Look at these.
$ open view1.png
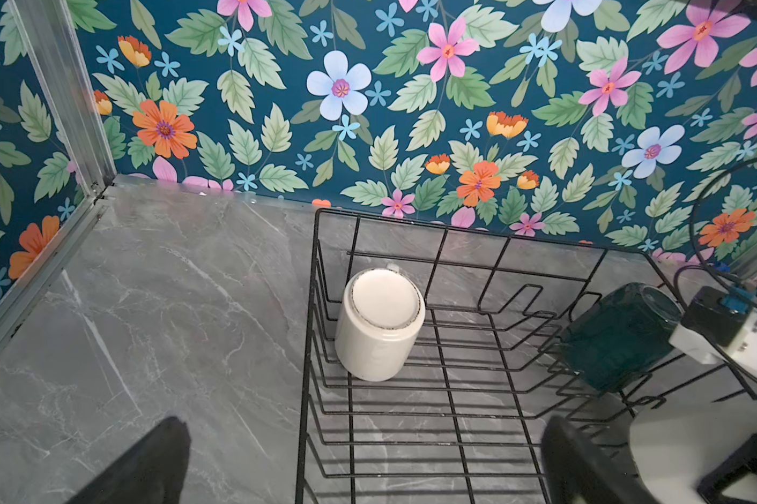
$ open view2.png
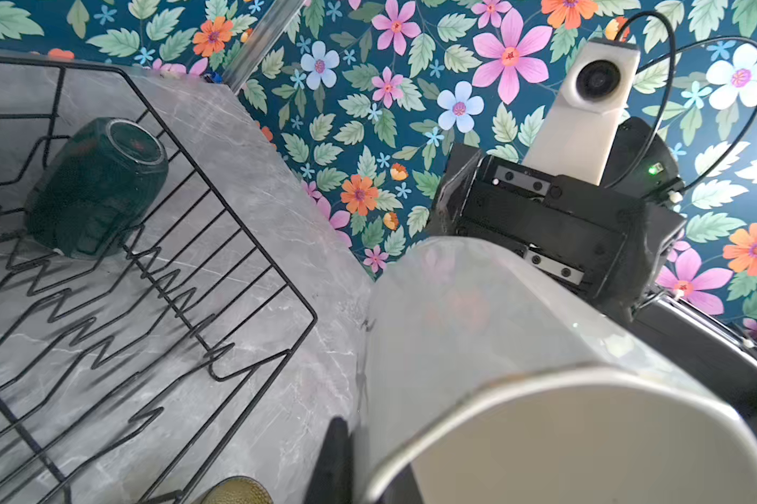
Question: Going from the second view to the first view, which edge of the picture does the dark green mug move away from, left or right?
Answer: left

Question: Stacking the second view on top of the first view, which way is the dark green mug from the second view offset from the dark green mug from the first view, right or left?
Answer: left

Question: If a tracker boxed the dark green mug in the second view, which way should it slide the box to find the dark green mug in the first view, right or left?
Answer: right

